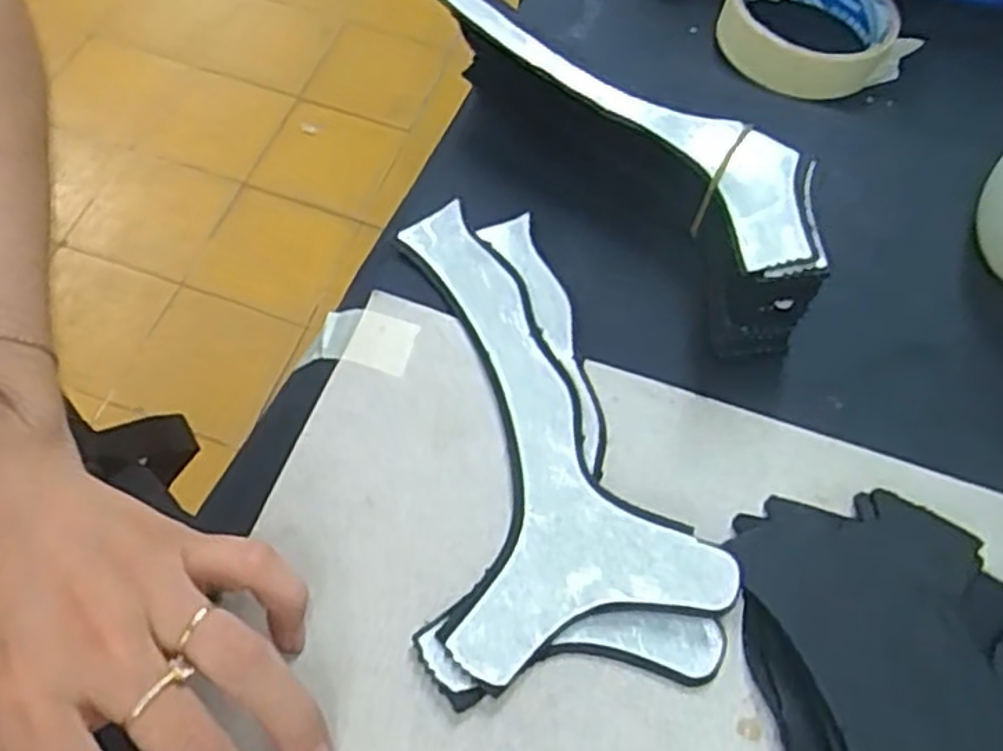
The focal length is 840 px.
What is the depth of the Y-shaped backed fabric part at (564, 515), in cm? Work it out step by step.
Opposite edges: (454, 201), (474, 703)
Actual size ≈ 18.4 cm
Size in the image = √((474 - 454)² + (703 - 201)²) = 502 px
Distance = focal length × actual size / size in the image = 840 × 18.4 / 502 = 30.8 cm
